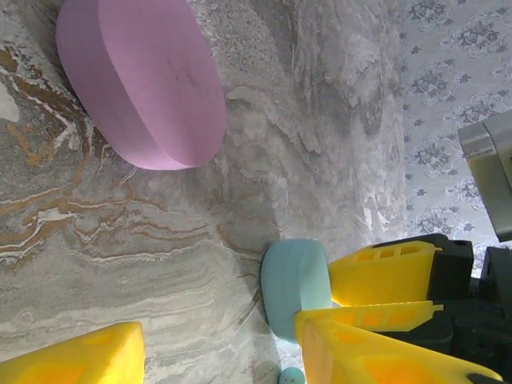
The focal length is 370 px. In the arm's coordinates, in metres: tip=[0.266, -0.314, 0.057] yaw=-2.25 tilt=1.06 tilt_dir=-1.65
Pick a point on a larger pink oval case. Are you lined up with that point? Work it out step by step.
Larger pink oval case: at (141, 69)
Going straight down, the gripper lands at: (112, 316)
Gap right in the image ~ -0.015 m (measured parallel to the ground, though from here the point appears right of the landing spot)
Gap up in the image ~ 0.068 m
Image right, in the arm's axes = (cos(yaw), sin(yaw)) = (cos(-2.25), sin(-2.25)) = (-0.628, -0.778)
Image up, in the arm's axes = (-sin(yaw), cos(yaw)) = (0.778, -0.628)
Move = gap right * image right + gap up * image up = -0.015 * (-0.628, -0.778) + 0.068 * (0.778, -0.628) = (0.062, -0.031) m
Target = tip + move = (0.266, -0.314) + (0.062, -0.031) = (0.328, -0.345) m
Distance to move = sqrt(0.062**2 + (-0.031)**2) = 0.069 m
Lined up (within 0.02 m)? 0.069 >= 0.02, so no
